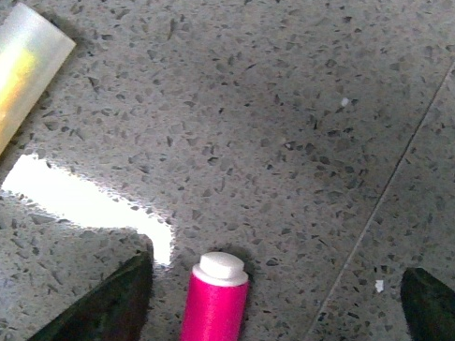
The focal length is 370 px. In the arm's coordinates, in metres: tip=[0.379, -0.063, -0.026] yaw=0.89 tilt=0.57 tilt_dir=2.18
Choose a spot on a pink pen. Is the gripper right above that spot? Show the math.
Pink pen: at (210, 339)
Going straight down, the gripper lands at: (269, 272)
Offset right in the image ≈ -0.018 m
Offset up in the image ≈ -0.014 m
Image right, in the arm's axes = (cos(yaw), sin(yaw)) = (cos(0.89), sin(0.89)) = (0.629, 0.777)
Image up, in the arm's axes = (-sin(yaw), cos(yaw)) = (-0.777, 0.629)
Move = offset right · image right + offset up · image up = -0.018 · (0.629, 0.777) + (-0.014) · (-0.777, 0.629) = (0.000, -0.023) m
Goal = tip + move = (0.379, -0.063) + (0.000, -0.023) = (0.379, -0.086) m
Distance to move = √(0.000² + (-0.023)²) = 0.023 m
Lined up (within 0.02 m)? 0.023 ≥ 0.02, so no
